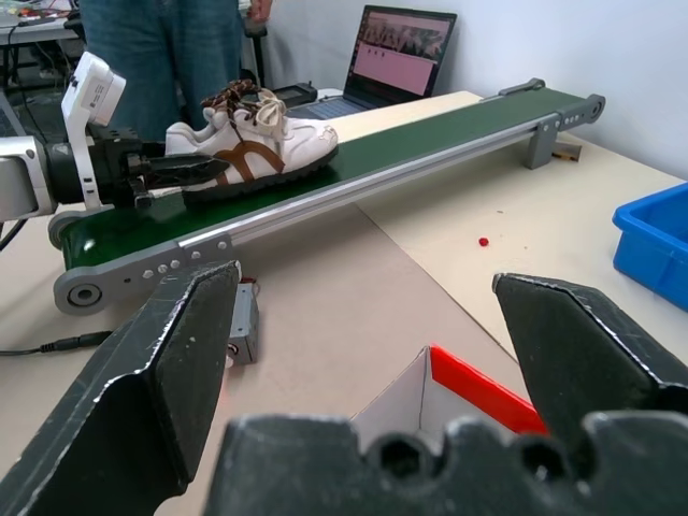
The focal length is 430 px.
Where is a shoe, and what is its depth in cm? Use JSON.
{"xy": [269, 147], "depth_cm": 39.3}
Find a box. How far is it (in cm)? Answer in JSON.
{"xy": [438, 391], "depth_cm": 23.5}
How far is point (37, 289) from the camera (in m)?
0.408
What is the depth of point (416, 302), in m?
0.379
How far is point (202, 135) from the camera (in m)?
0.390
